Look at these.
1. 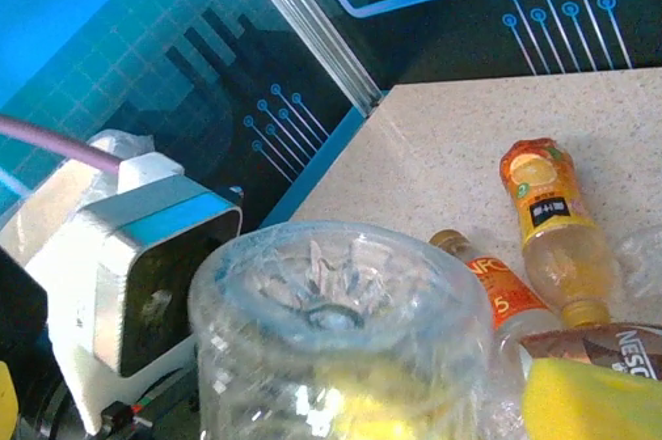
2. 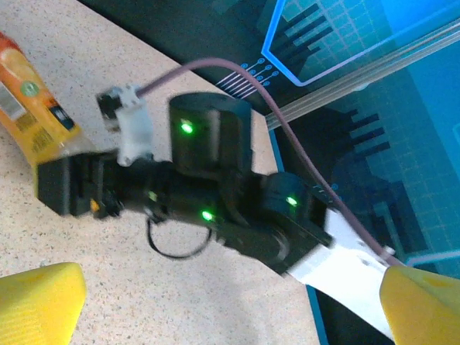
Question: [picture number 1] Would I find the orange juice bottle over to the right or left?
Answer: right

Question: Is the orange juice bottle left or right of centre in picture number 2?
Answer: left

